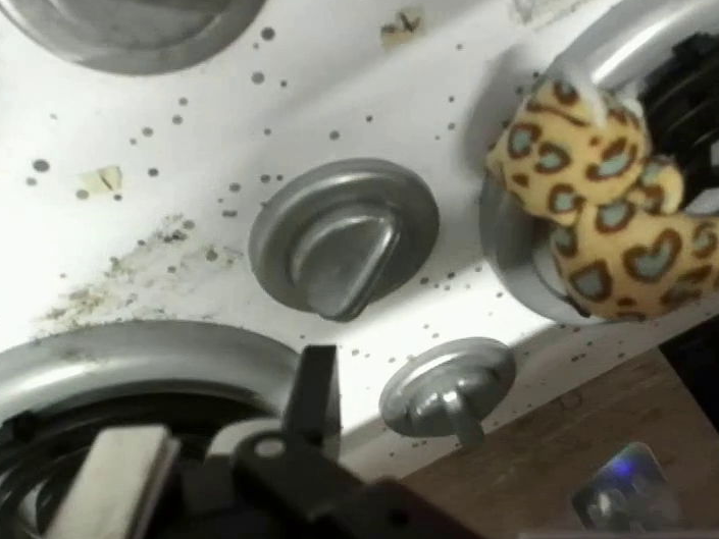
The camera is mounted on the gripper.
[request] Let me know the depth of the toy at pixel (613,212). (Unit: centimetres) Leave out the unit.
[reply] 16.0
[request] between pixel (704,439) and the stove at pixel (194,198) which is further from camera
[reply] pixel (704,439)
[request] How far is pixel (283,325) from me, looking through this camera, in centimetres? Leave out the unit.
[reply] 22.9
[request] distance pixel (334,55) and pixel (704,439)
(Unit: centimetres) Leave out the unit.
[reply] 21.4
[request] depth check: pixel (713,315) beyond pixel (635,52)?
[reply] Yes.
